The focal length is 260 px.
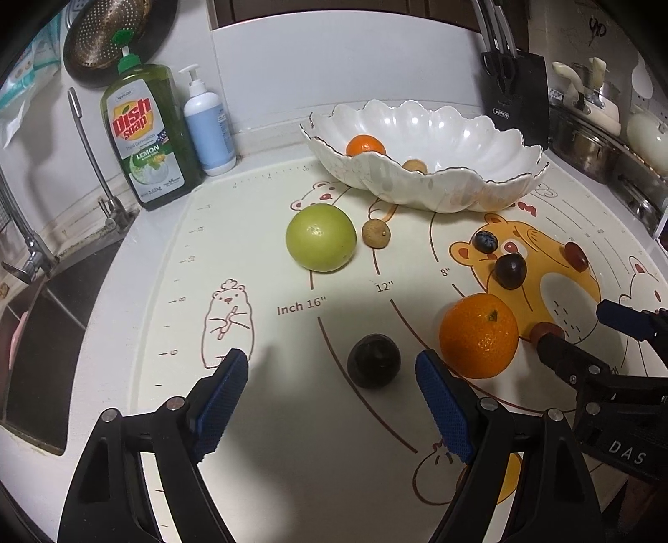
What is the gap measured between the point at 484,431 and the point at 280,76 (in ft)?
1.57

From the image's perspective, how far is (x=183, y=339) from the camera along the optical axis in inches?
6.36

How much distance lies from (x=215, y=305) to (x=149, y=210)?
10.45 inches

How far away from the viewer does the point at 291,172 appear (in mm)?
314

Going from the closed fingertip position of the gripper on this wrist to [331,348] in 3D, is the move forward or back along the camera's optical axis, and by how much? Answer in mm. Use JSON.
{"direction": "forward", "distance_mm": 20}

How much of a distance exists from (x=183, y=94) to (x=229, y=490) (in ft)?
1.50

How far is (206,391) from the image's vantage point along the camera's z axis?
0.08 meters

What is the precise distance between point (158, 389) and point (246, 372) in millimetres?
88

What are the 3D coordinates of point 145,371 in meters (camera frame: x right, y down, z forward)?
(-0.137, 0.064, 0.145)

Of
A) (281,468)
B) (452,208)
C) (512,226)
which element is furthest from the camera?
(512,226)

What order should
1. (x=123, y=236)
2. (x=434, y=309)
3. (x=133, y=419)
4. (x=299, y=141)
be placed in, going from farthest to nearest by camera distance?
1. (x=299, y=141)
2. (x=123, y=236)
3. (x=434, y=309)
4. (x=133, y=419)

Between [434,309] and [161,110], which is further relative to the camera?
[161,110]

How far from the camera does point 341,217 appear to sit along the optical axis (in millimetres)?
168

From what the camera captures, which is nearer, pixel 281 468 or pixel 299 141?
pixel 281 468

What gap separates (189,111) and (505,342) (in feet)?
1.40

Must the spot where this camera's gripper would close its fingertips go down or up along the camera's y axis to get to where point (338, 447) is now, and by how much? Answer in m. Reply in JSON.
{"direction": "down", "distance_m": 0.049}

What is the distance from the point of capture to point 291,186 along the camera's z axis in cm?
28.8

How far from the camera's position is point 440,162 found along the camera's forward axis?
297 mm

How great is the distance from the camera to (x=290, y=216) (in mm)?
245

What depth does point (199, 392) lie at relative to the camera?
7.7 centimetres

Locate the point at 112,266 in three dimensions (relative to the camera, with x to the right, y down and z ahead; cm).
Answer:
(-27.7, -2.2, 23.7)

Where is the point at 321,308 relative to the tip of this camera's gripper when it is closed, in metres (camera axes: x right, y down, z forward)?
(-0.006, -0.018, 0.039)

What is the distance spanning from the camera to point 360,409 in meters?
0.12

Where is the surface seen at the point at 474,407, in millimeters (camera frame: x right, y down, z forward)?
(48, 42, 69)

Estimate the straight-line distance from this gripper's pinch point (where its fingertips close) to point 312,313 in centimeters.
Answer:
4.2

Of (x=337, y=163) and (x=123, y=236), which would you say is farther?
(x=123, y=236)

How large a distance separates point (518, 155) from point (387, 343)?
0.979 ft
